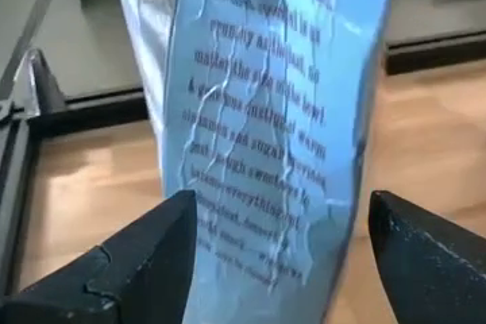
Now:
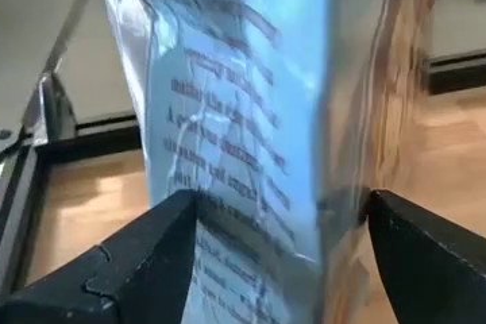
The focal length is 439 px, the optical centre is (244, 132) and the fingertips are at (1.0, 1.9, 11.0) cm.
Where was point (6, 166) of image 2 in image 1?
out of view
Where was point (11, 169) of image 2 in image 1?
[4, 140]
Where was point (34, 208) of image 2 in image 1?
[28, 177]
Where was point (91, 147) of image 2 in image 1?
[78, 122]
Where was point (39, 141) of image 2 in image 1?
[31, 113]
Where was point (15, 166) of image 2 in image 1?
[8, 138]
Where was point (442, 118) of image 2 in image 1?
[404, 94]
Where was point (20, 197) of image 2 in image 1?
[15, 166]
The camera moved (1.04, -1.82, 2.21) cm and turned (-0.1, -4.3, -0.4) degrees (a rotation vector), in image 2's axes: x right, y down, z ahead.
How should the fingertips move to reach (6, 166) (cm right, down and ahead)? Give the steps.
In image 1: out of view, so can't triangulate
Estimated depth: about 26.3 cm
Right of the camera: about -14.4 cm
Down from the camera: about 2.1 cm
Offset = (right, down, depth) - fingertips = (-14.4, 2.1, 26.3) - (1.0, 1.9, 11.0) = (-15.4, 0.2, 15.3) cm
Between the fingers? no
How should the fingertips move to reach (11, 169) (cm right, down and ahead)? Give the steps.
In image 1: (4, 140)
Lens distortion: small
With the camera's turn undone = (4, 140) rotated by (0.1, 4.3, 0.4) degrees = (45, 137)
Parallax in x = 45 - 11 = 34 px
Pixels from centre = 45 - 244 = -199 px
Depth = (focal length * move right - pixels from centre * move ahead) / parallax = (439 * 1.04 - (-199) * 2.21) / 34 = (456.56 - (-439.79)) / 34 = 896.35 / 34 = 26.4 cm
Right of the camera = (x - centre x) * depth / focal length = (11 - 244) * 26.4 / 439 = -14.0 cm
Down from the camera = (y - centre y) * depth / focal length = (169 - 132) * 26.4 / 439 = 2.2 cm
Offset = (right, down, depth) - fingertips = (-14.0, 2.2, 26.4) - (1.0, 1.9, 11.0) = (-15.0, 0.3, 15.4) cm
Between the fingers? no
